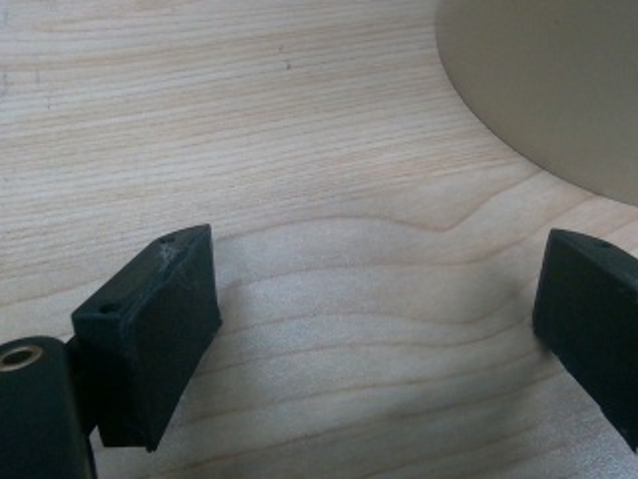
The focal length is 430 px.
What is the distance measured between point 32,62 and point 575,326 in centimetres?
21.3

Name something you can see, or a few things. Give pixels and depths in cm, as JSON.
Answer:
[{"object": "beige tub", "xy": [611, 90], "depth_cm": 12.4}]

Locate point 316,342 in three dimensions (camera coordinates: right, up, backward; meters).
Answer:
(-0.001, -0.031, -0.129)

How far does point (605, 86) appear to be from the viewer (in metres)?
0.124

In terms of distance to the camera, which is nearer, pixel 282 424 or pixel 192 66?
pixel 282 424

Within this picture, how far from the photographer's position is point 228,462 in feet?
0.381

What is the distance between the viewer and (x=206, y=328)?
0.311ft

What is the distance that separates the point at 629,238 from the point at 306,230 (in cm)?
11.1

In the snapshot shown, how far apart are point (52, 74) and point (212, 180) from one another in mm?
86

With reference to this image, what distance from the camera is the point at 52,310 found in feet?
0.441

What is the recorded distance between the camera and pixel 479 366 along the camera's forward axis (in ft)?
0.410

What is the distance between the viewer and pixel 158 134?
0.535 feet

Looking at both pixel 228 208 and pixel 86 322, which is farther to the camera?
pixel 228 208

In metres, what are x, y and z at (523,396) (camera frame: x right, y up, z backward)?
(0.059, -0.045, -0.121)

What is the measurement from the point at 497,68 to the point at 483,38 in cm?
1.2

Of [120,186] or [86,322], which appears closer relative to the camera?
[86,322]

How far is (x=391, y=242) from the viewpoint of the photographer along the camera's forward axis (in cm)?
14.3

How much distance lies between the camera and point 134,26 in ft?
0.621
